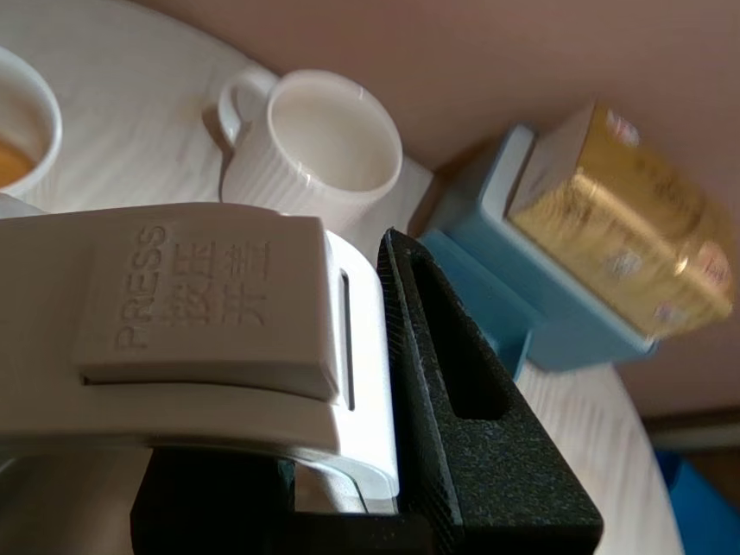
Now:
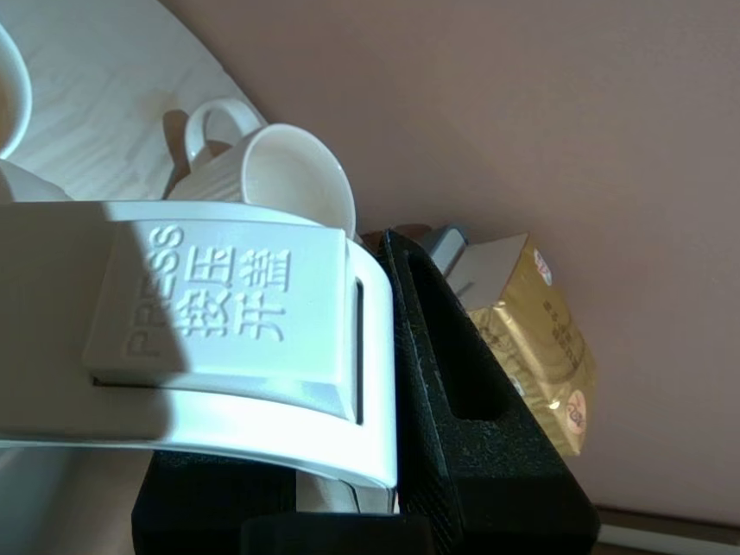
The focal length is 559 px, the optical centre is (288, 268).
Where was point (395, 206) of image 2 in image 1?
[451, 127]
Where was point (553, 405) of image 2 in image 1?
[681, 264]
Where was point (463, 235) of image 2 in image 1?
[531, 128]
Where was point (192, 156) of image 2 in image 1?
[233, 137]
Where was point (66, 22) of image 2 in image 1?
[94, 62]
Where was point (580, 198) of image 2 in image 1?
[637, 38]
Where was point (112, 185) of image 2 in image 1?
[170, 185]
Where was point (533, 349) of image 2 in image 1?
[634, 210]
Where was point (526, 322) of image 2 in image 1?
[616, 184]
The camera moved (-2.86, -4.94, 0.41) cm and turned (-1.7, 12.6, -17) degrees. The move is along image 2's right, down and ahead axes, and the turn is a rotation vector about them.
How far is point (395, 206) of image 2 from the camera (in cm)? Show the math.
Match in image 1: (451, 127)
Lens distortion: small
With the camera's turn undone = (451, 127) rotated by (1.7, -12.6, 17) degrees = (361, 150)
Parallax in y = 150 - 206 = -56 px
Pixels from centre = 150 - 268 = -118 px
Depth = (focal length * move down - pixels from centre * move ahead) / parallax = (559 * (-4.94) - (-118) * 0.41) / (-56) = (-2761.46 - (-48.38)) / (-56) = -2713.08 / (-56) = 48.4 cm
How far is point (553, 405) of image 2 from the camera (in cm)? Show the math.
Match in image 1: (681, 264)
Lens distortion: small
With the camera's turn undone = (681, 264) rotated by (1.7, -12.6, 17) degrees = (509, 334)
Parallax in y = 334 - 405 = -71 px
Pixels from centre = 334 - 268 = 66 px
Depth = (focal length * move down - pixels from centre * move ahead) / parallax = (559 * (-4.94) - 66 * 0.41) / (-71) = (-2761.46 - 27.06) / (-71) = -2788.52 / (-71) = 39.3 cm
